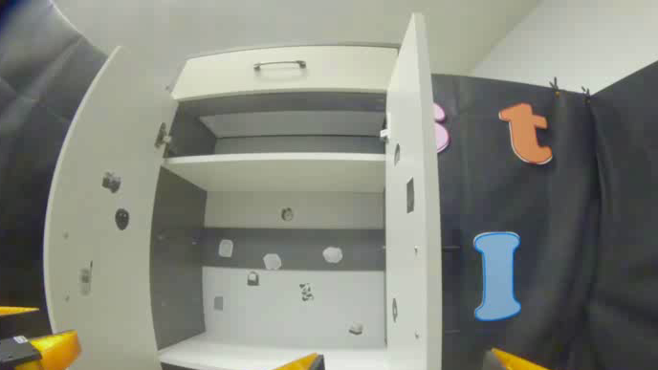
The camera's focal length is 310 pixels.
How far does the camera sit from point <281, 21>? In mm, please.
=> roughly 1877 millimeters
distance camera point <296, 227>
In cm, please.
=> roughly 81.6 centimeters
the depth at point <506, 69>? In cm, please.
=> roughly 176.6 centimeters
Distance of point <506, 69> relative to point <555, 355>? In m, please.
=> roughly 2.014 meters
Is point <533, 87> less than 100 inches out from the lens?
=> yes
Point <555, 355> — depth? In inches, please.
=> roughly 25.9 inches
